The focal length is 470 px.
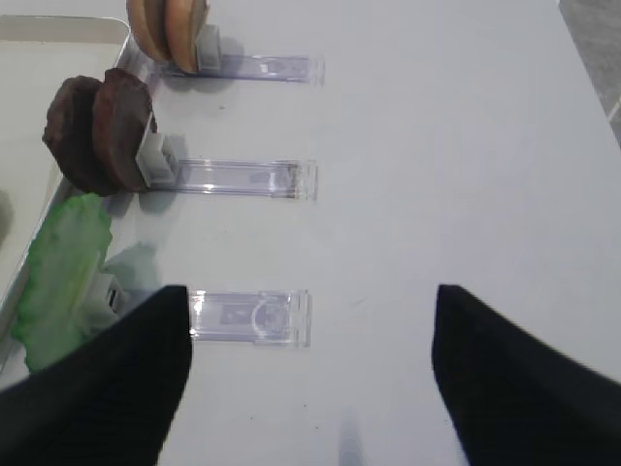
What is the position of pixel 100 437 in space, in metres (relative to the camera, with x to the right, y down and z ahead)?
(-0.033, 0.034, 0.074)

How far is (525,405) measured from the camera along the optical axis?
0.076 metres

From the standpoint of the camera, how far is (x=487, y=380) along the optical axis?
9.1cm

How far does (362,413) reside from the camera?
11.68 inches

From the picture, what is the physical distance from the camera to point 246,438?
28.7 cm

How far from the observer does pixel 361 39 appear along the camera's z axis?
52.6cm

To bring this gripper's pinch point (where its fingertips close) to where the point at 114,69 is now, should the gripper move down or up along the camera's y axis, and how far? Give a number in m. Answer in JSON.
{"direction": "up", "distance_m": 0.132}

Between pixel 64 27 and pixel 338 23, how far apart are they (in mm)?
293

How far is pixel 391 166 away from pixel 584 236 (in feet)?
0.532

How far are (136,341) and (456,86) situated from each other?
45.6 centimetres

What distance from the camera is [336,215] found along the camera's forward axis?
386 mm

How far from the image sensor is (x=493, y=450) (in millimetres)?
88

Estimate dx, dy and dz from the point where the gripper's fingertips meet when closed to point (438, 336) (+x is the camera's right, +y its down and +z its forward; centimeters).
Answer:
(3.1, 0.4, -0.5)

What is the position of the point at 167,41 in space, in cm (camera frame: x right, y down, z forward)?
(-13.1, -15.9, 43.0)

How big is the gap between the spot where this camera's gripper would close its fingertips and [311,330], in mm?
212

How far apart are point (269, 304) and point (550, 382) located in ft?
0.903

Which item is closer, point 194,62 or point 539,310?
point 539,310

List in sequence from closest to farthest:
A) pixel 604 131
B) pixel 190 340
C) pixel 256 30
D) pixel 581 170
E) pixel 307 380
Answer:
pixel 190 340, pixel 307 380, pixel 581 170, pixel 604 131, pixel 256 30

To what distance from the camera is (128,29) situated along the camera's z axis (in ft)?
1.621

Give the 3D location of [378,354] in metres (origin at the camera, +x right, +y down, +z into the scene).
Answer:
(0.044, 0.092, 0.319)

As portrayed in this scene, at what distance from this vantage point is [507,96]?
47.1cm

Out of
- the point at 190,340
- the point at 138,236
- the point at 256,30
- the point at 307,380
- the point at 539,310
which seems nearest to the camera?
the point at 190,340

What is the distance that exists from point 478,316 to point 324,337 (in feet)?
0.774

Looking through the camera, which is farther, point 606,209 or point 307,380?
point 606,209

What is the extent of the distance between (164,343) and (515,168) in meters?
0.385

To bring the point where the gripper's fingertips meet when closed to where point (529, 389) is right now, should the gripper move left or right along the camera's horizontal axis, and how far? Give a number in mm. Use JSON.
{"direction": "right", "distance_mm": 34}

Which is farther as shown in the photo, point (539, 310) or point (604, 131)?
point (604, 131)
